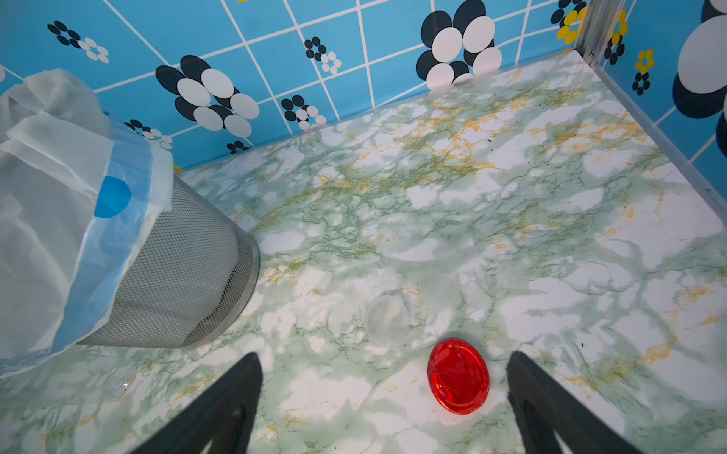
Input: Suppose the red lid is slid to the left in the camera's view while the gripper stays still. Relative to the gripper, is the red lid moving away from it or toward it?
[1] toward it [2] away from it
Output: [1]
Input: If a right-to-left scan line sweeps across the photo, does it pass the gripper after or before the red lid?
[1] after [2] before
Output: [1]
Input: If I pad the canvas so the white plastic bag @ x=84, y=175 ends up centred, which side needs no padding, right or left?
[1] left [2] right
Output: [2]
